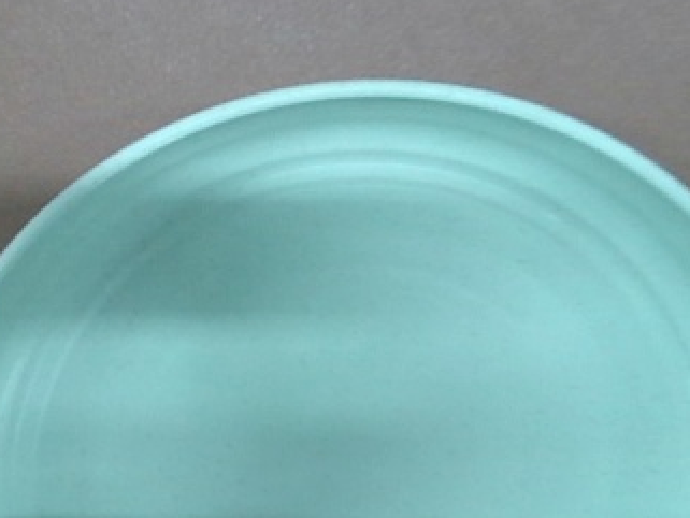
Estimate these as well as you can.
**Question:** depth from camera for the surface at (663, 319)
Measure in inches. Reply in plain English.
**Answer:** In camera coordinates, the surface at (663, 319) has a depth of 7.5 in.

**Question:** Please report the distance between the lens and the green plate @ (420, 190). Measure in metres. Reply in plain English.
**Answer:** Along the camera's viewing axis, the green plate @ (420, 190) is 0.186 m out.

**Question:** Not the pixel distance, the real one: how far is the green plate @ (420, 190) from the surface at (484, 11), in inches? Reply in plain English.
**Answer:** Between the green plate @ (420, 190) and the surface at (484, 11), the distance is 1.6 in.

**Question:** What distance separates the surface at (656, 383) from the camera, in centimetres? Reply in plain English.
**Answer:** From the viewpoint of this photo, the surface at (656, 383) is 19.8 cm away.

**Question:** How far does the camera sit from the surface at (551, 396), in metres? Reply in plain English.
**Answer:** The surface at (551, 396) has a depth from the camera of 0.199 m.

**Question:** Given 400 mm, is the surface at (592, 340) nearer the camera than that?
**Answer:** yes

